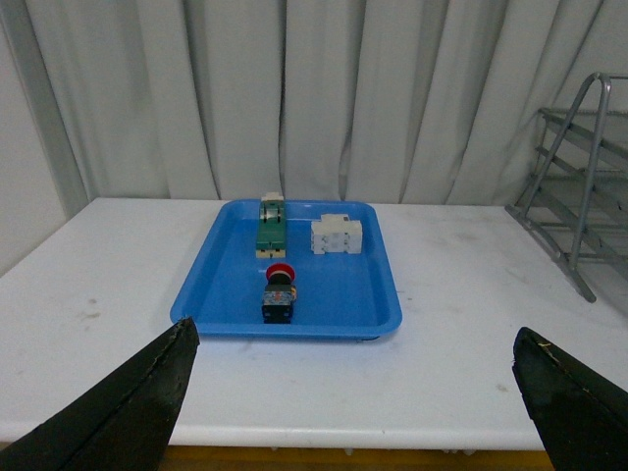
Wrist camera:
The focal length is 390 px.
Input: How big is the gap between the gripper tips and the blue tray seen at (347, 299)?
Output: The fingertips are 419 mm from the blue tray seen at (347, 299).
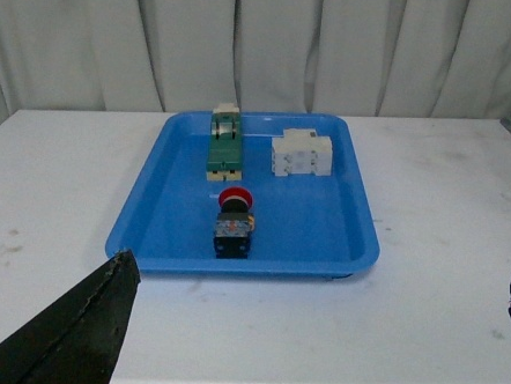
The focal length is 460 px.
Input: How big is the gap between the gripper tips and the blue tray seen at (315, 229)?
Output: The fingertips are 418 mm from the blue tray seen at (315, 229).
